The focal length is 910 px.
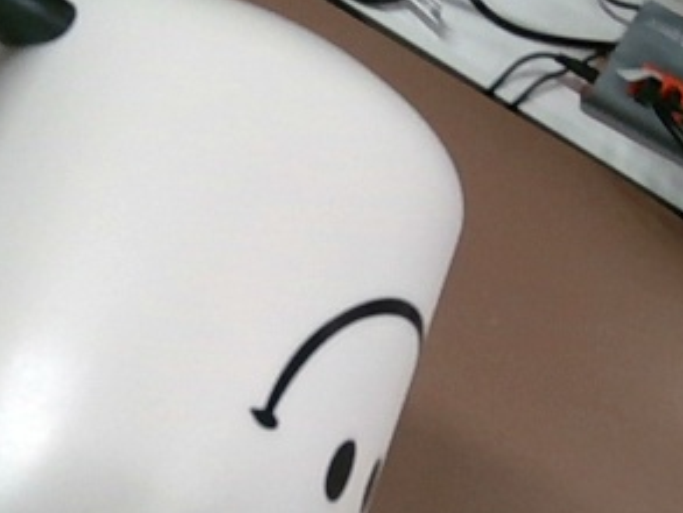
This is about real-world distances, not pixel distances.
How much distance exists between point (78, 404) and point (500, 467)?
0.397 metres

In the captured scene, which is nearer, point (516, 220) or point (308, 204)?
point (308, 204)

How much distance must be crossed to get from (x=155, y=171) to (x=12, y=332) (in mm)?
25

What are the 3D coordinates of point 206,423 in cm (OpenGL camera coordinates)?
(-1.6, -2.0, -10.6)

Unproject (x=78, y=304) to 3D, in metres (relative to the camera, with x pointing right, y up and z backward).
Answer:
(-0.030, -0.006, -0.104)

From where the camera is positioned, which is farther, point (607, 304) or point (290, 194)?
point (607, 304)

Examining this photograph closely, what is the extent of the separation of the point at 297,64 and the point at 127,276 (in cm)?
3.7

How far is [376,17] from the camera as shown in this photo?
0.524 metres

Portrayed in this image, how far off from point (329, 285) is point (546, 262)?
1.294ft

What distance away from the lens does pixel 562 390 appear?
481 mm

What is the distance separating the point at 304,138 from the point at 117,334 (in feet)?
0.116

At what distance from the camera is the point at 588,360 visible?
48.6cm

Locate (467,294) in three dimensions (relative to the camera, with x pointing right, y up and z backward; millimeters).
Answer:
(68, -21, -487)

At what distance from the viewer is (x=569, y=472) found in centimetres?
47.2

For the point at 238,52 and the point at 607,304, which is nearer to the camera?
the point at 238,52

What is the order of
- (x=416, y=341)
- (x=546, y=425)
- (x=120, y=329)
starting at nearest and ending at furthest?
(x=120, y=329)
(x=416, y=341)
(x=546, y=425)

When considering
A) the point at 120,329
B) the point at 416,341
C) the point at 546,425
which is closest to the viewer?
the point at 120,329

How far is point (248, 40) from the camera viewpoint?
0.394 feet

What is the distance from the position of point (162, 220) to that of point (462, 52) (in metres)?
0.440

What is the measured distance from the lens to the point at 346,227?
4.73 inches

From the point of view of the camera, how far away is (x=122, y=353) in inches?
4.06

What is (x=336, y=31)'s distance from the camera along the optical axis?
0.510m

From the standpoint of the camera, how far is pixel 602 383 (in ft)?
1.588
